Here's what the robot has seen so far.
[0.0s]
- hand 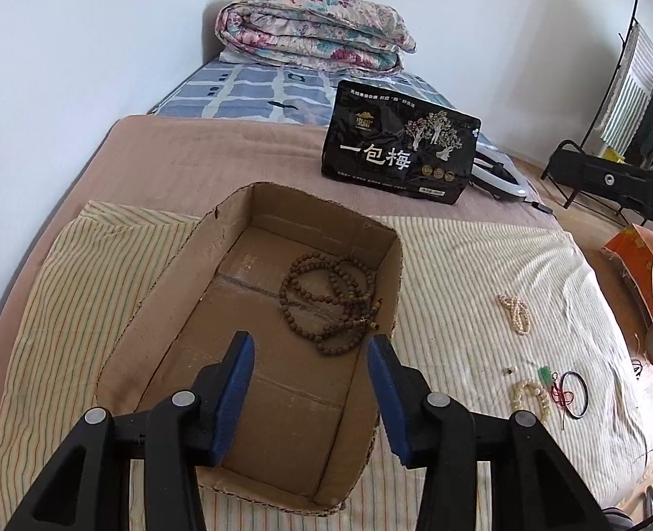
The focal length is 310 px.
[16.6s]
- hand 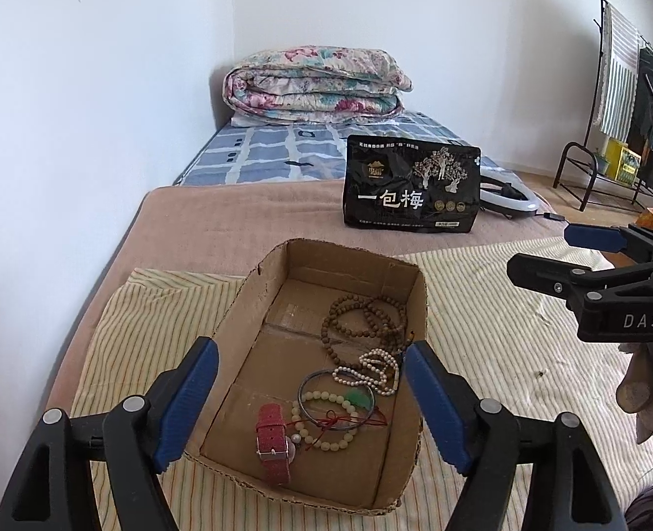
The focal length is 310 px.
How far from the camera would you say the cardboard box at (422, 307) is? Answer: 11.4 inches
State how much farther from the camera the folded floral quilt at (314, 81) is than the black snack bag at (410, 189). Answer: 21.2 inches
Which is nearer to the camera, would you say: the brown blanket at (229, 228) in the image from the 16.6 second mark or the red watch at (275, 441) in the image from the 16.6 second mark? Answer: The red watch
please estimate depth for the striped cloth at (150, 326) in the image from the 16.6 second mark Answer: 12.3 inches
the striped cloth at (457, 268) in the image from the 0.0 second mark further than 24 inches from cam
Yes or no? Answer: No
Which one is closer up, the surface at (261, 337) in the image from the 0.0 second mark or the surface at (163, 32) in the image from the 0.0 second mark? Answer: The surface at (261, 337) in the image from the 0.0 second mark
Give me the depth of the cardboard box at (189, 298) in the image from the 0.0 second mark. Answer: 9.7 inches
